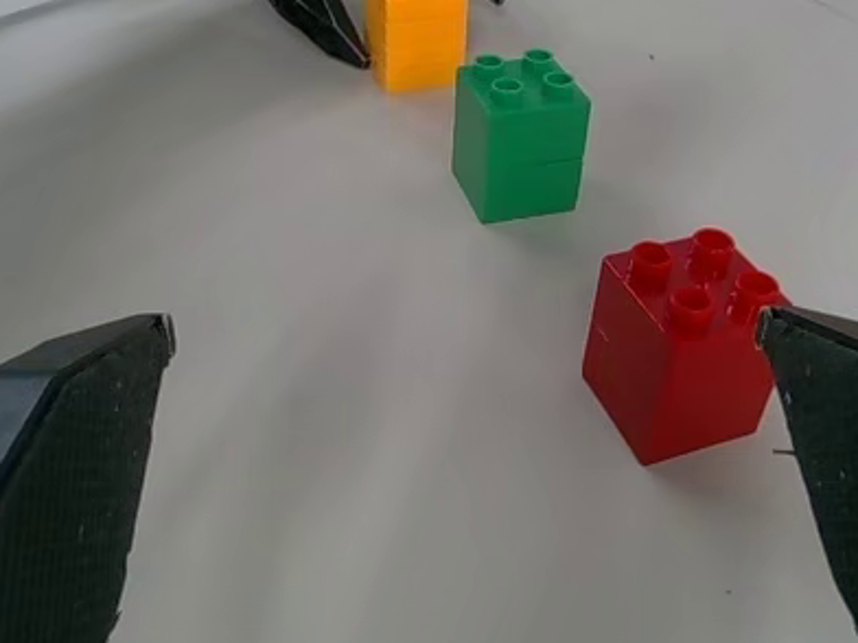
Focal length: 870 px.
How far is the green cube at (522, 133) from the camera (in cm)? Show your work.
Physical size ≈ 4.7 cm
Opposite edges: (522, 60), (522, 217)
Size in the image = 217 - 60 = 157 px
Depth = focal length × physical size / size in the image = 870 × 4.7 / 157 = 26.0 cm
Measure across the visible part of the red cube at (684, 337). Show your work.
Physical size ≈ 4.6 cm
Opposite edges: (655, 243), (717, 441)
Size in the image = √((717 - 655)² + (441 - 243)²) = 207 px
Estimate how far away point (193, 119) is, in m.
0.301
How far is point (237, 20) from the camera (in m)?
0.363
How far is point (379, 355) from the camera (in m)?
0.216
